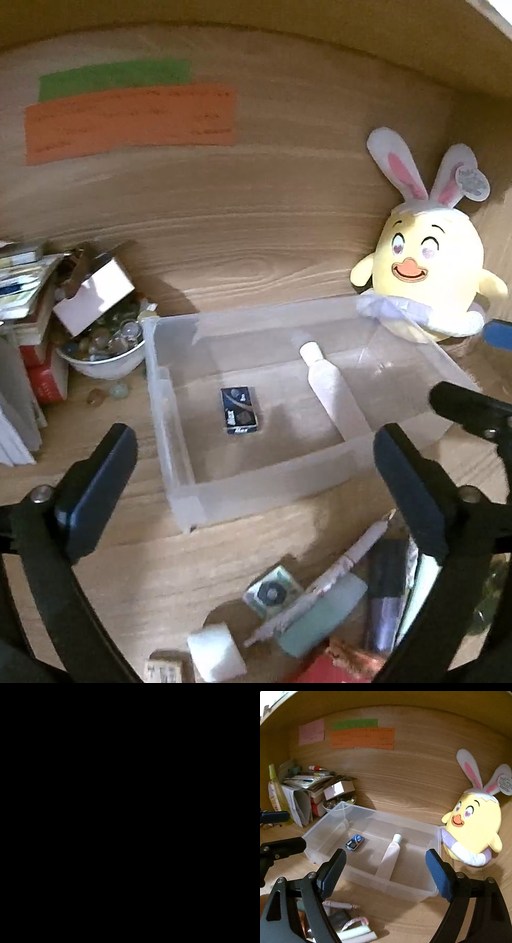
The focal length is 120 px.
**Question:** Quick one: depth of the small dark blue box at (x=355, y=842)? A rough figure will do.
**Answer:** Roughly 28 centimeters.

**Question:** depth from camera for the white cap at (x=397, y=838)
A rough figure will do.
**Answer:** The camera is 29 centimeters from the white cap at (x=397, y=838).

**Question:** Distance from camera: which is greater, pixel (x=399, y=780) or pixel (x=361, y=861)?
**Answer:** The more distant is pixel (x=399, y=780).

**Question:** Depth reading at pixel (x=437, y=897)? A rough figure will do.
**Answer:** Maybe 19 centimeters.

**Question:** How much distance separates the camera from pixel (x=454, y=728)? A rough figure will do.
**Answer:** 20 centimeters, roughly.

